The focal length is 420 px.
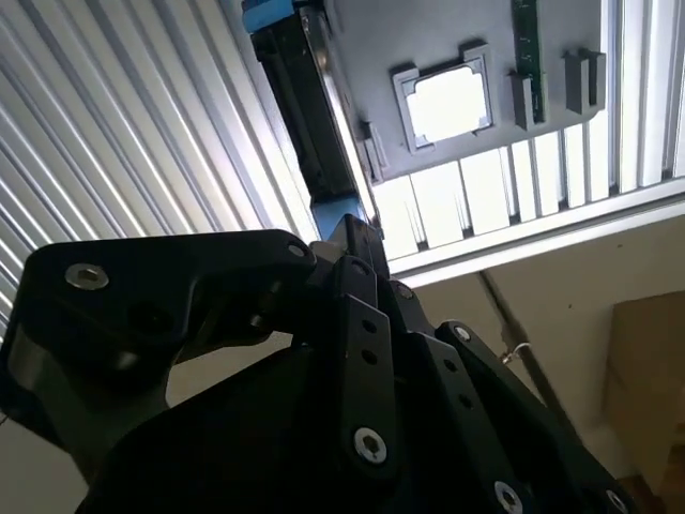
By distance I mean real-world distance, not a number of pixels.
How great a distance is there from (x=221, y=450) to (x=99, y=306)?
0.098 feet

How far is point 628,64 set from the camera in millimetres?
286

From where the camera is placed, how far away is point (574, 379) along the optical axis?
124.9cm

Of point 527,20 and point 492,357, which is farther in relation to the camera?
point 527,20

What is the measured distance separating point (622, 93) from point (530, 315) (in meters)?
0.915

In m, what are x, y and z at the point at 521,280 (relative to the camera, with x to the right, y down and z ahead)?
(0.452, 0.059, 1.060)

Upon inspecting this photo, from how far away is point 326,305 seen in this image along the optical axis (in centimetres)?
10.4

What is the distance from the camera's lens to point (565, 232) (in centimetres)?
34.8

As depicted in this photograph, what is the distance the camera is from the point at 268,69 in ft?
0.480

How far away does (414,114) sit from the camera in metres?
0.283

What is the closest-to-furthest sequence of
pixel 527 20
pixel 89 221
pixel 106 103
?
1. pixel 527 20
2. pixel 106 103
3. pixel 89 221

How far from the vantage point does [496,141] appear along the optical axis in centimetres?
30.4

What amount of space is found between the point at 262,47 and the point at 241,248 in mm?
82

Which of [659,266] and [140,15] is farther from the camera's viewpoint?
[659,266]

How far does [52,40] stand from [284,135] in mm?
161

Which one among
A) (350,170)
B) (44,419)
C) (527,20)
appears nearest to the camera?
(44,419)

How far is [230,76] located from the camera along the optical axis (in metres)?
0.289

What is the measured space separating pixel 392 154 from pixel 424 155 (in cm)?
2.3

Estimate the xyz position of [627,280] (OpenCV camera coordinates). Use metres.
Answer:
(0.729, 0.060, 1.069)

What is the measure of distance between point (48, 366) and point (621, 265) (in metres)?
1.228

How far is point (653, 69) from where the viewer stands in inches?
11.30

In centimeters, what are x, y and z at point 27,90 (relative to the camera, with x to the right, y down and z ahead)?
(-21.9, -11.6, 29.2)

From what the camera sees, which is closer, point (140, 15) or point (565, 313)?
point (140, 15)
